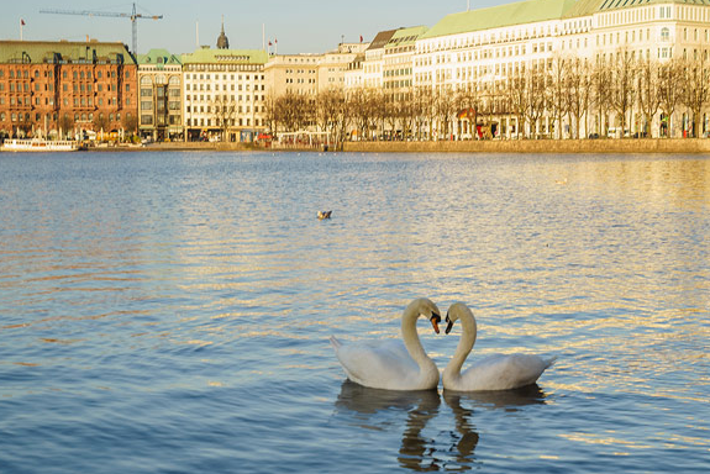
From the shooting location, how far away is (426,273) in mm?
26794

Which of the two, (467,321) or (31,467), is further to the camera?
(467,321)

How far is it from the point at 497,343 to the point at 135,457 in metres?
7.60

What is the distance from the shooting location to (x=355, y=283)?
82.7ft

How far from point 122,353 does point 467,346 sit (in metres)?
5.78

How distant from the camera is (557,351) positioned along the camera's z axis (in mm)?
17230

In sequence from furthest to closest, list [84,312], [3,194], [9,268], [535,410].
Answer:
[3,194] → [9,268] → [84,312] → [535,410]

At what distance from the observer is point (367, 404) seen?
1402cm

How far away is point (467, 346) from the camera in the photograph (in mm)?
14437

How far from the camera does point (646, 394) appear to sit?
14.3 meters

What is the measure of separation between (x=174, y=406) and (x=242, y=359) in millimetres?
2995

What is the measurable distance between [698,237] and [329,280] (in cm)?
1469

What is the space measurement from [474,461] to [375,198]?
50.4m

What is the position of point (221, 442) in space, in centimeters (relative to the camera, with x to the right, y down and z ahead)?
(-143, 221, 1222)

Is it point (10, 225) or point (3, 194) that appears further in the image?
point (3, 194)

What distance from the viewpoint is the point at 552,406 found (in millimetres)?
13850

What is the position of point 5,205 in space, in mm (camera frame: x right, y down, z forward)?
(-17177, -1547, 56012)

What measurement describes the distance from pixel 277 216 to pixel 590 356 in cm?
3174

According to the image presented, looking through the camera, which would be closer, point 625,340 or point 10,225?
point 625,340

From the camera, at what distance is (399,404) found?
14.0 meters

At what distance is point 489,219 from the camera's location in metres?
44.2

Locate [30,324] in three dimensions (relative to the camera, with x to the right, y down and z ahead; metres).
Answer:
(-5.74, 1.54, 20.13)

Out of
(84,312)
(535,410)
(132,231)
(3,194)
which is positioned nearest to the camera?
(535,410)
